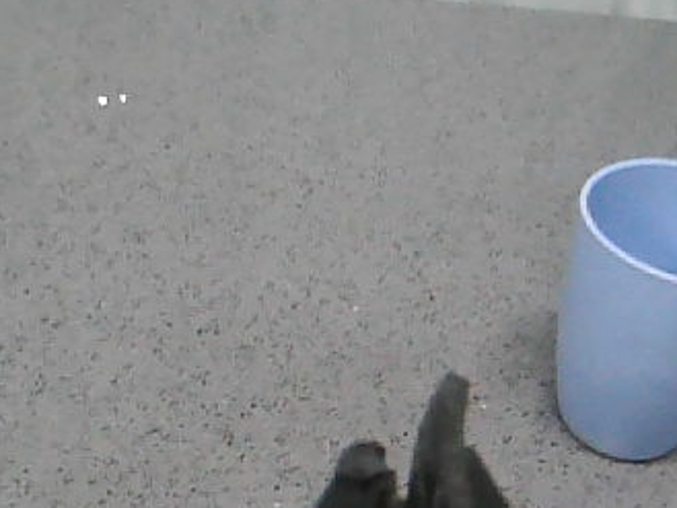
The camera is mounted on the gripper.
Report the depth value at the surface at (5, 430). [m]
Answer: 0.396 m
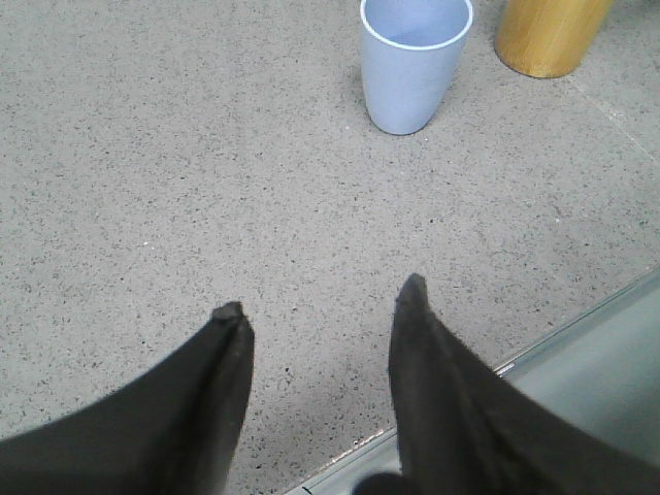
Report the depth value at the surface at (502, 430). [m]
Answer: 0.071 m
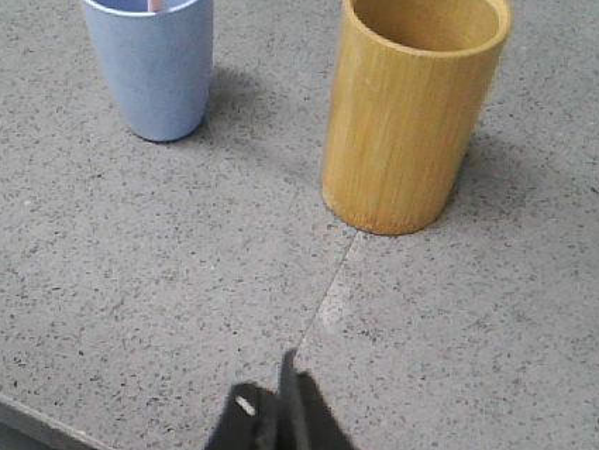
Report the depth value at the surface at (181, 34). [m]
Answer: 0.389 m
